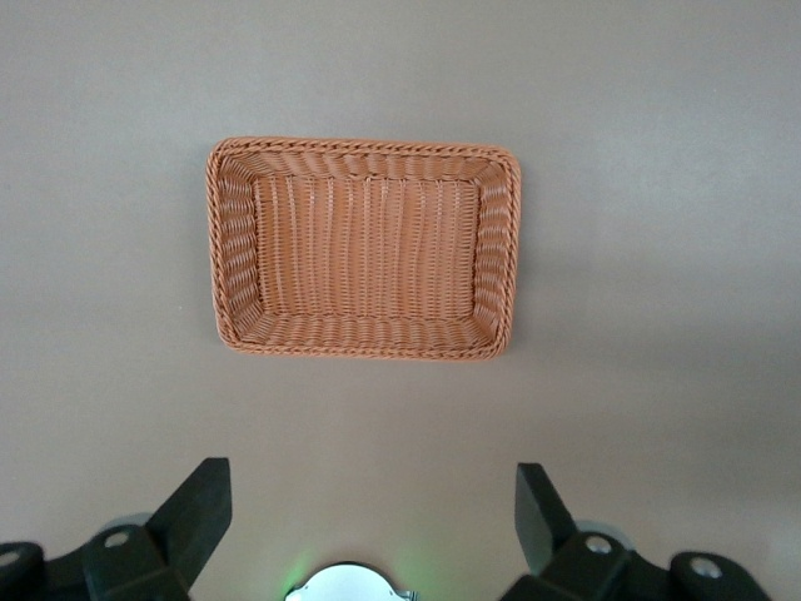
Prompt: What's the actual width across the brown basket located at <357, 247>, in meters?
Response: Approximately 0.241 m.

